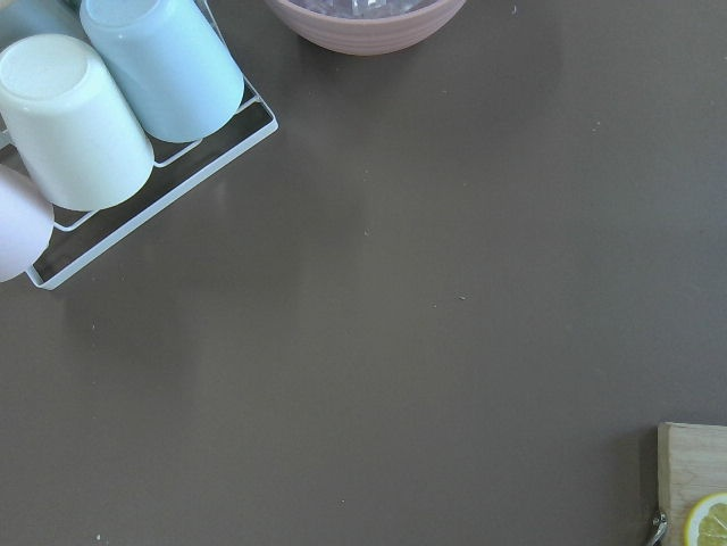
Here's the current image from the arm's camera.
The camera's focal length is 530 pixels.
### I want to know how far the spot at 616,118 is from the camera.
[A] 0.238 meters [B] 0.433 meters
[B] 0.433 meters

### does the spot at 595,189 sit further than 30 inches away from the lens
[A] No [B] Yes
[A] No

